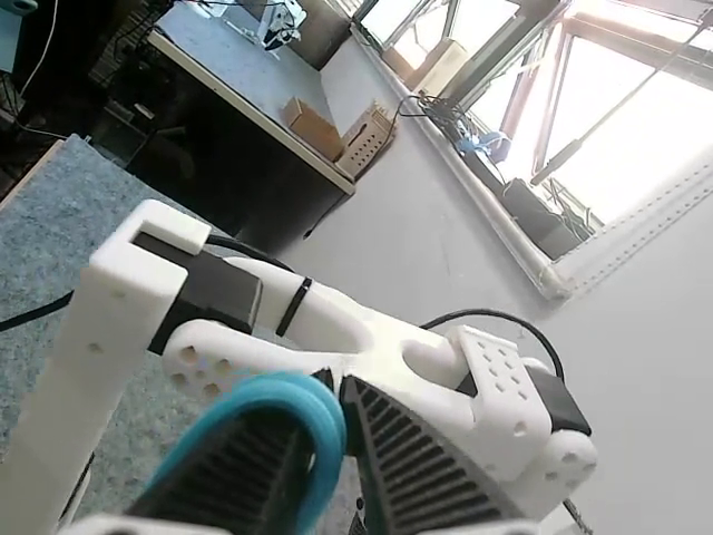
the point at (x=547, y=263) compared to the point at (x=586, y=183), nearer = The point at (x=547, y=263).
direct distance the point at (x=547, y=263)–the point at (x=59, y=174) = 0.234 m.
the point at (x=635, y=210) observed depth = 0.253 m.
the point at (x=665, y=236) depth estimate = 0.248 m.
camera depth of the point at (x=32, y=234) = 0.225 m.
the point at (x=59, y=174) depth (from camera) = 0.229 m.
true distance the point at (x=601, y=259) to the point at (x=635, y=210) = 0.033 m.
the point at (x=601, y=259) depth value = 0.246 m.
